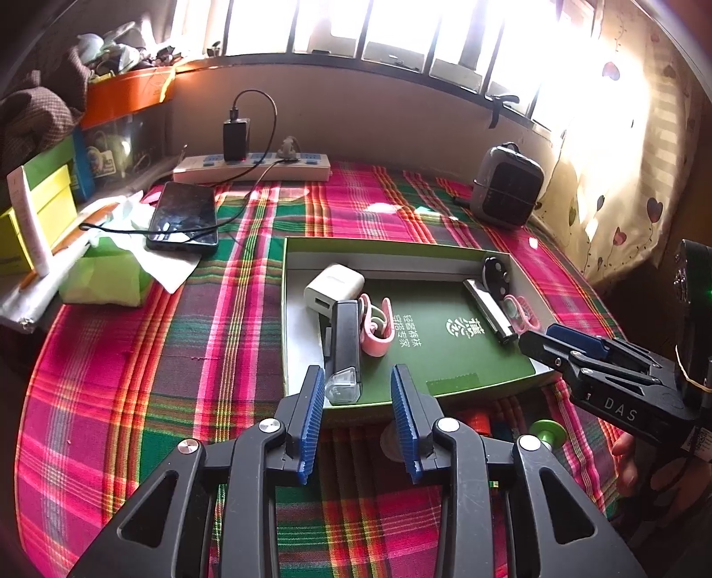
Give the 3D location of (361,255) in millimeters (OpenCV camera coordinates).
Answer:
(5, -42, 241)

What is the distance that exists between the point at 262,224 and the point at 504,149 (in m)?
0.38

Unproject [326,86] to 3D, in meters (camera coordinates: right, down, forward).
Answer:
(-0.056, -0.421, 0.409)

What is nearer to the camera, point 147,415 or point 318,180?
point 147,415

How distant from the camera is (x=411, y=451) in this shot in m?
0.07

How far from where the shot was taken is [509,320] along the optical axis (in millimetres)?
245

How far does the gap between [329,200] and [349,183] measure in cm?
7.9

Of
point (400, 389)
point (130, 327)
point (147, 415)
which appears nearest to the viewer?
point (400, 389)

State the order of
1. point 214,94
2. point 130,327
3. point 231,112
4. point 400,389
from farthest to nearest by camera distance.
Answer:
point 214,94 > point 231,112 > point 130,327 > point 400,389

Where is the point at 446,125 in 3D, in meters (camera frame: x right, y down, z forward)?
(0.194, -0.378, 0.472)

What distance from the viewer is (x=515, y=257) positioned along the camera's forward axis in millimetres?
351

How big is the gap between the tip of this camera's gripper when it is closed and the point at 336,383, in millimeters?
19

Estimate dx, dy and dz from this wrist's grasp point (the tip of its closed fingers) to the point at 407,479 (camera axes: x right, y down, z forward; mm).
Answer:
(32, 70, 6)

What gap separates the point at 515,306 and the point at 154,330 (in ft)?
1.06

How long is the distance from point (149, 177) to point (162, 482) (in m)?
0.53

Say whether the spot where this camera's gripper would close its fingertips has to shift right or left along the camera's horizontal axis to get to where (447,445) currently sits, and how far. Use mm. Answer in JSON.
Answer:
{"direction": "right", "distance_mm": 28}

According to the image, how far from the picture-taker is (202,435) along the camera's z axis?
0.13 metres

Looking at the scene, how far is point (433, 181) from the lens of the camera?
0.51m

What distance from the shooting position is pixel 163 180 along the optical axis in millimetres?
349

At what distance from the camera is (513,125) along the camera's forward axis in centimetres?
45.8

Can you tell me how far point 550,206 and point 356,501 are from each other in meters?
0.76

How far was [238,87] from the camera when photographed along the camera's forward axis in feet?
1.26

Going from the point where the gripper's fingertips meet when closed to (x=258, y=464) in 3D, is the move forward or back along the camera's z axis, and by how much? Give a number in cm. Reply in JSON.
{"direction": "back", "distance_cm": 7.0}

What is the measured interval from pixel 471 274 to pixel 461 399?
0.17 m

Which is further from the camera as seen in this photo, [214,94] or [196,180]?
[214,94]

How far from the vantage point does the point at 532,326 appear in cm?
22.2
